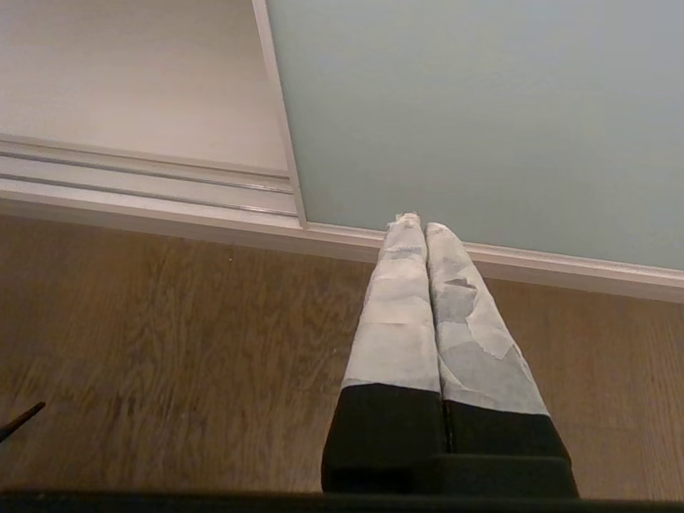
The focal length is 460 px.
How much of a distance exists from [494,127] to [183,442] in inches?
23.19

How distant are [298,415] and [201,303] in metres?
0.238

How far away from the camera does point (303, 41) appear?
1.350 ft

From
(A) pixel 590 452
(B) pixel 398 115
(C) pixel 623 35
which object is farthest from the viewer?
(A) pixel 590 452

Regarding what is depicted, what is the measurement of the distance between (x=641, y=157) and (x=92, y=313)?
79.6 cm

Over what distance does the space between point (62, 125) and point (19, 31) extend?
0.254 metres

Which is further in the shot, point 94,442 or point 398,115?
point 94,442

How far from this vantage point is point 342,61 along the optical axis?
1.394ft

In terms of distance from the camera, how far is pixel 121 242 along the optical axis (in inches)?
31.68

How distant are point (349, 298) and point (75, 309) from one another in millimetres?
433

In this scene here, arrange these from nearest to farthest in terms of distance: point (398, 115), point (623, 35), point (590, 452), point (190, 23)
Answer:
point (623, 35) → point (398, 115) → point (590, 452) → point (190, 23)

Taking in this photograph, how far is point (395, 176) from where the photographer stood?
1.868 ft

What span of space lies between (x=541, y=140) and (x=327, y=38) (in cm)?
24.3

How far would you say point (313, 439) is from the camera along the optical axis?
0.662 meters

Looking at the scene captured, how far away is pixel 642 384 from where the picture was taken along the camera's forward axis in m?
0.679

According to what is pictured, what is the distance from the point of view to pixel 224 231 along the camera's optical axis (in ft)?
2.527

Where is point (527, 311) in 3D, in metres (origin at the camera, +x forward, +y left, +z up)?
(0.735, -0.309, -0.091)

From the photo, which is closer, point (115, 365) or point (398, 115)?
point (398, 115)

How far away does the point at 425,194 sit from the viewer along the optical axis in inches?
23.36

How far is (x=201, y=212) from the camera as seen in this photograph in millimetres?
746

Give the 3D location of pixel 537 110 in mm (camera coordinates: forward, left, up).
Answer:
(436, -193, 144)

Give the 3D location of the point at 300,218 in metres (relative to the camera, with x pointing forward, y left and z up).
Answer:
(0.697, 0.061, 0.057)
